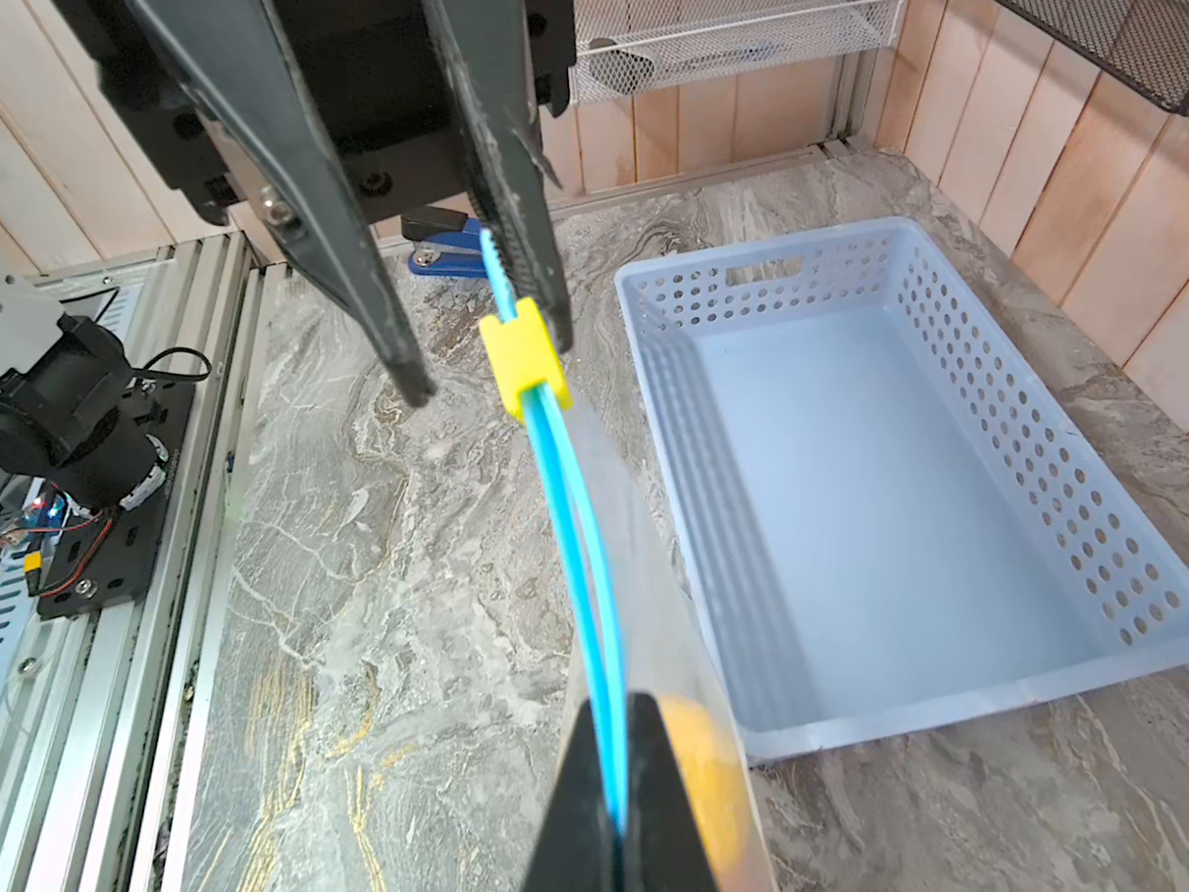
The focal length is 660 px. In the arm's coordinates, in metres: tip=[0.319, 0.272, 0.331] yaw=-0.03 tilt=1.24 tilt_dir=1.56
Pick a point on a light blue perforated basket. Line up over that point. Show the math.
Light blue perforated basket: pixel (932, 573)
Going straight down, the gripper lands at: (628, 734)
Error right in the image ~ 0.186 m
Error up in the image ~ 0.183 m
Image right, in the arm's axes = (cos(yaw), sin(yaw)) = (cos(-0.03), sin(-0.03)) = (1.000, -0.030)
Image up, in the arm's axes = (-sin(yaw), cos(yaw)) = (0.030, 1.000)
Move = error right * image right + error up * image up = 0.186 * (1.000, -0.030) + 0.183 * (0.030, 1.000) = (0.191, 0.177) m
Target = tip + move = (0.319, 0.272) + (0.191, 0.177) = (0.510, 0.449) m
Distance to move = sqrt(0.191**2 + 0.177**2) = 0.260 m
Lined up already (within 0.02 m)? 0.260 >= 0.02, so no
